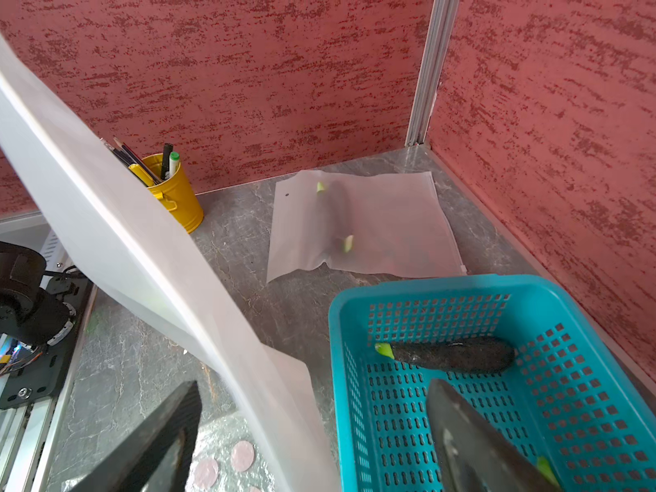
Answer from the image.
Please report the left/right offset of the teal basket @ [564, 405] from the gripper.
Relative to the jaws, the side-to-side position of the teal basket @ [564, 405] is 0.262 meters to the right.
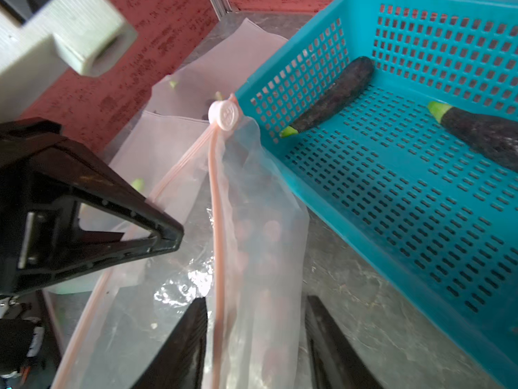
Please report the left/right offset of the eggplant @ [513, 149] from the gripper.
Relative to the jaws, the side-to-side position of the eggplant @ [513, 149] is 0.243 meters to the right.
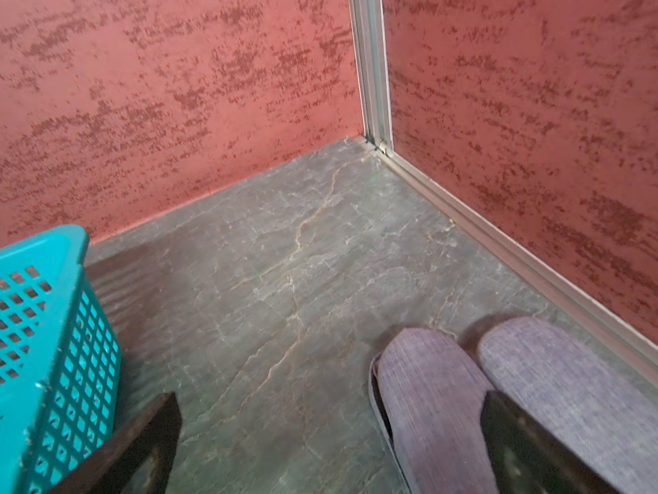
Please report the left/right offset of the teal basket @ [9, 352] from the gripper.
Relative to the jaws, the side-to-side position of the teal basket @ [9, 352] is 0.261 meters to the left.
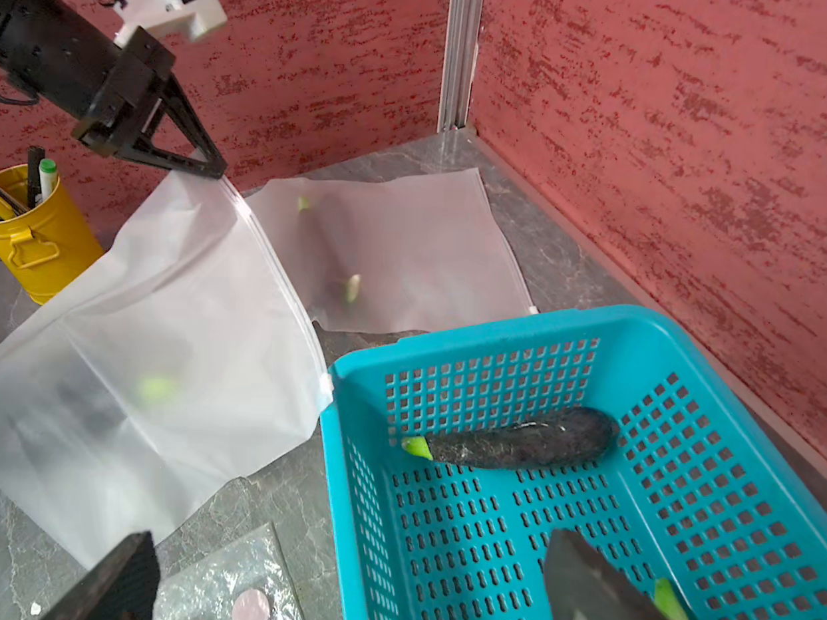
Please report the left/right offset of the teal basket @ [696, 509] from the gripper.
Relative to the jaws, the side-to-side position of the teal basket @ [696, 509] is 0.232 meters to the right.
